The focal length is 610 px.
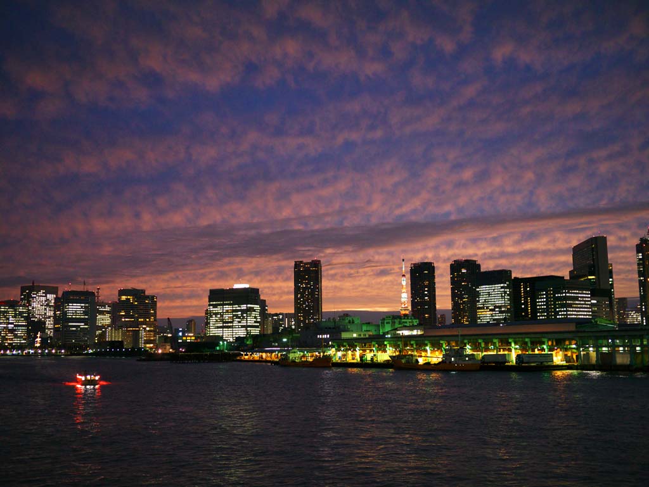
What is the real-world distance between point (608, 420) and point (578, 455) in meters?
21.2

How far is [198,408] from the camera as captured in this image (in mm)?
79812

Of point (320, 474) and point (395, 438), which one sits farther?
point (395, 438)

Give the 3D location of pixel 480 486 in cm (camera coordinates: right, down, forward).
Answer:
(940, 1461, 3678)

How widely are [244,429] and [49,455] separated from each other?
1889 cm

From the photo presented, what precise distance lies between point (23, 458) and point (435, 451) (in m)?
31.6

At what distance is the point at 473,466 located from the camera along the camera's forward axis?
42281 millimetres

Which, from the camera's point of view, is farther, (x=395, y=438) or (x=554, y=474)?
(x=395, y=438)

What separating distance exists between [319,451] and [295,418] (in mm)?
20412

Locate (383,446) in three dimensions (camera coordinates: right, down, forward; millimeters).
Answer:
(4792, 16630, 49969)

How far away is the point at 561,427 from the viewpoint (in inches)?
2349

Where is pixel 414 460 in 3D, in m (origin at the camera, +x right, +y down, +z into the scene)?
(6.54, 15.81, 44.59)

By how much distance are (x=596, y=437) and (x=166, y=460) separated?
1433 inches

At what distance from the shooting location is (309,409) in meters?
77.6

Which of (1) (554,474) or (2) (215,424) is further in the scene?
(2) (215,424)

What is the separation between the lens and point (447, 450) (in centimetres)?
4819

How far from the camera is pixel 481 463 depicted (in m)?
43.2

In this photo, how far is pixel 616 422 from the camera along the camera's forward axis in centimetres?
6256

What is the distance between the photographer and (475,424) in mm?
61406

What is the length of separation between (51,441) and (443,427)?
3656cm

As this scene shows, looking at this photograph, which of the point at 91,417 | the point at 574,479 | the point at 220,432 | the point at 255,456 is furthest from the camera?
the point at 91,417

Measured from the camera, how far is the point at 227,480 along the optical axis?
3906 centimetres

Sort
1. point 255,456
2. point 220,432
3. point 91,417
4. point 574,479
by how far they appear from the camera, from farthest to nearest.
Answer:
point 91,417
point 220,432
point 255,456
point 574,479
